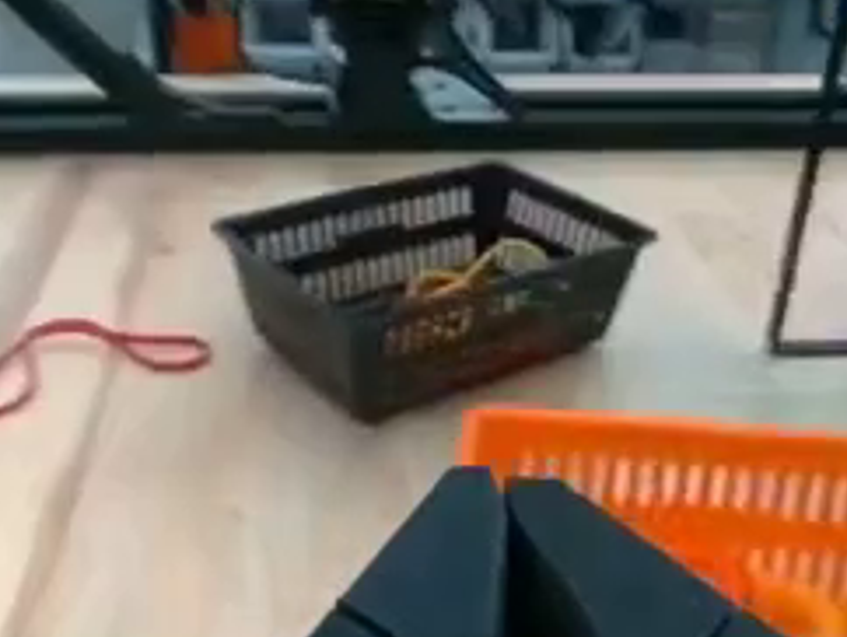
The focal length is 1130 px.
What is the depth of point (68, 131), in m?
0.709
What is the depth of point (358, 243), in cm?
51.6
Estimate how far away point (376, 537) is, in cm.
37.3
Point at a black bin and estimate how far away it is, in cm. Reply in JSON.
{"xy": [334, 253], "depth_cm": 51.0}
